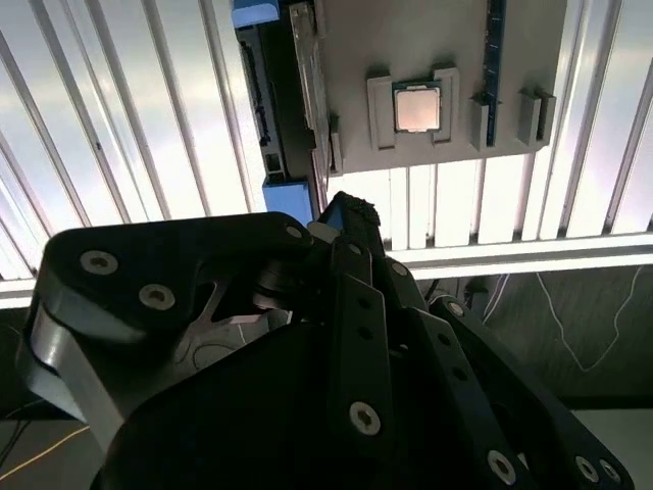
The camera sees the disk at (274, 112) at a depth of 17 cm.
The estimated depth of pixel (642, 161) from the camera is 33 cm.
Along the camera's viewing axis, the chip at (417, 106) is 30 cm out.
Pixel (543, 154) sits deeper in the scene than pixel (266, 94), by 17 cm.
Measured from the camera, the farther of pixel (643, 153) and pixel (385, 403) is pixel (643, 153).
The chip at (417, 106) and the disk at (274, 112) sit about 16 cm from each other.
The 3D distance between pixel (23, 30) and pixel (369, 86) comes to 26 cm.
